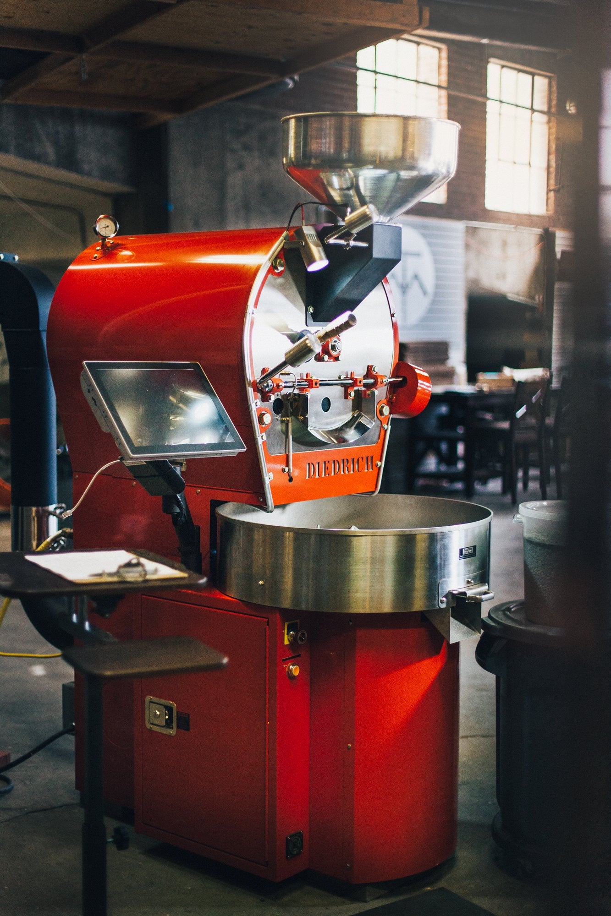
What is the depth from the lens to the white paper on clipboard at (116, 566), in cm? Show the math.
Opposite edges: (24, 555), (187, 575)
True span across the line of sight ≈ 30.2 cm
Span in pixels = √((187 − 24)² + (575 − 555)²) = 164 px
Focal length ≈ 950 px
Distance = focal length × true span ÷ span in pixels = 950 × 30.2 ÷ 164 = 174.9 cm
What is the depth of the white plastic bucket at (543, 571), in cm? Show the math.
Opposite edges: (540, 500), (540, 623)
True span across the line of sight ≈ 32.2 cm
Span in pixels = 623 − 500 = 123 px
Distance = focal length × true span ÷ span in pixels = 950 × 32.2 ÷ 123 = 248.7 cm
